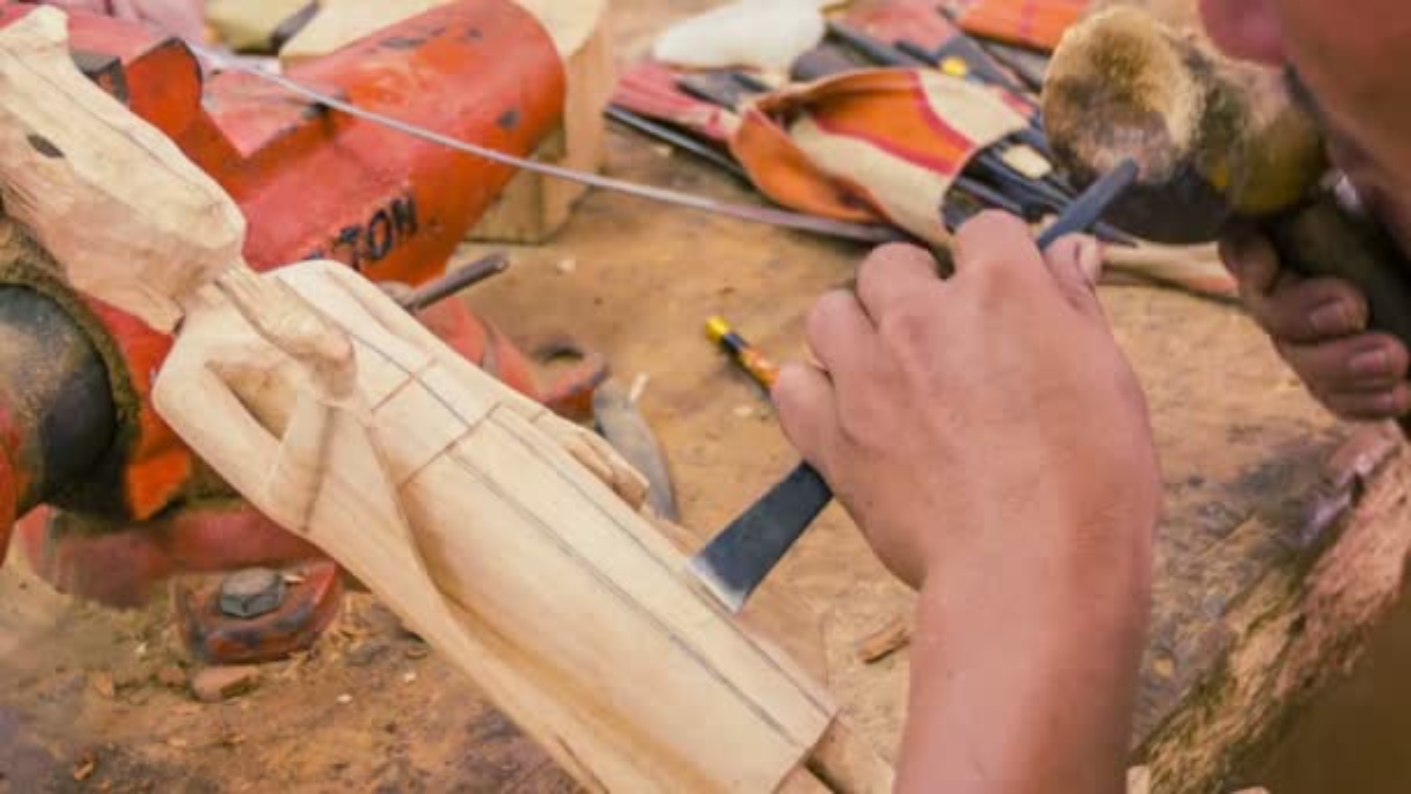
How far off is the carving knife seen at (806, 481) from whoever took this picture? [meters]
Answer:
That's 0.656 meters.
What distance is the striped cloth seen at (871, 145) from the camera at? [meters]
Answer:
Around 1.101 meters.
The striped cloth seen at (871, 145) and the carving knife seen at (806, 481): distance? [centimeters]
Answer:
I'd say 47.1 centimeters.
